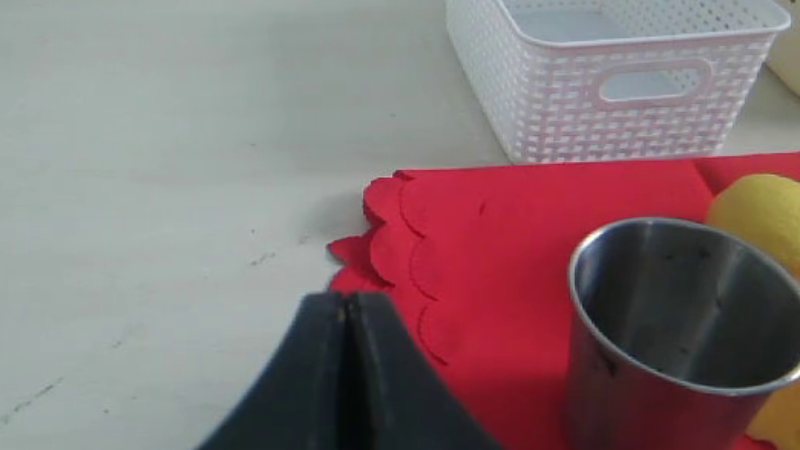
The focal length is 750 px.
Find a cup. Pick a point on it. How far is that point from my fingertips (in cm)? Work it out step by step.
Where the fingertips would meet: pixel (354, 347), depth ≈ 12.0 cm
Cup: pixel (691, 326), depth ≈ 29.2 cm
Ahead = object depth − fingertip depth = 29.2 − 12.0 = 17.2 cm
Right of the fingertips ≈ 13.2 cm
Down from the fingertips ≈ 3.7 cm
Straight-line distance = √(ahead² + right² + down²) = √(17.2² + 13.2² + 3.7²) = 22.0 cm
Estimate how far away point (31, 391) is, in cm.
32.6
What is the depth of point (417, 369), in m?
0.091
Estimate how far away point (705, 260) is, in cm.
28.1
